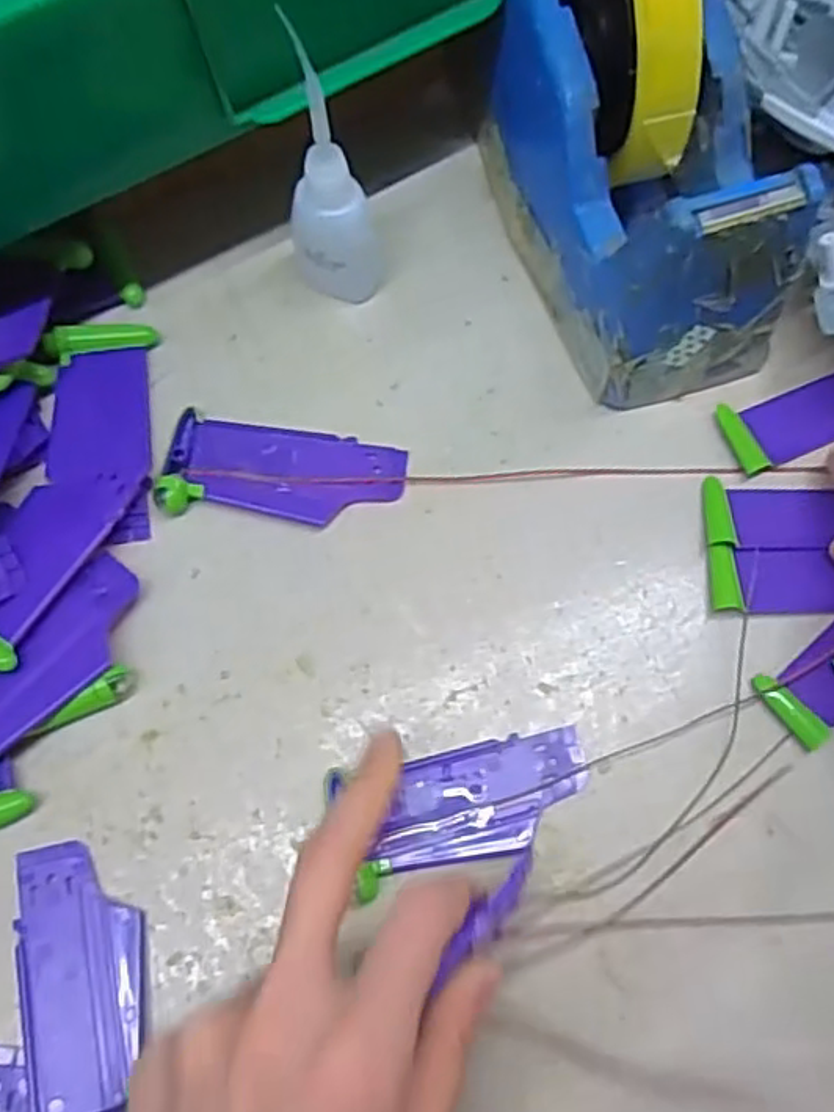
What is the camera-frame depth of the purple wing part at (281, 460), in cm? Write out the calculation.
Edges: (166, 457), (400, 499)
Physical span parallel to the image plane ≈ 9.1 cm
Span in the image = √((400 − 166)² + (499 − 457)²) = 238 px
Focal length ≈ 880 px
Depth = focal length × physical span / span in the image = 880 × 9.1 / 238 = 33.6 cm
